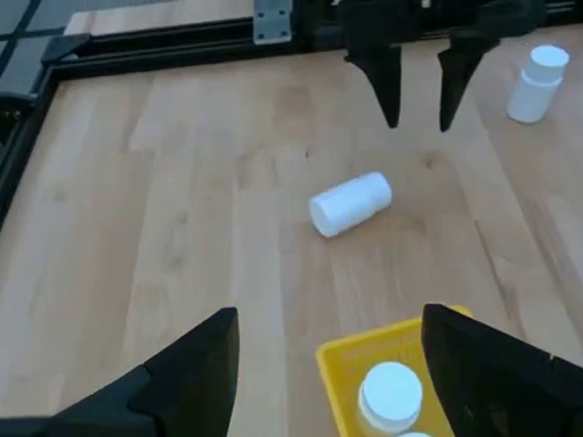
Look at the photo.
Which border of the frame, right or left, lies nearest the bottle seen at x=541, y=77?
Right

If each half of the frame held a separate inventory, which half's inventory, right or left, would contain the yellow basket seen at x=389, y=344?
Right

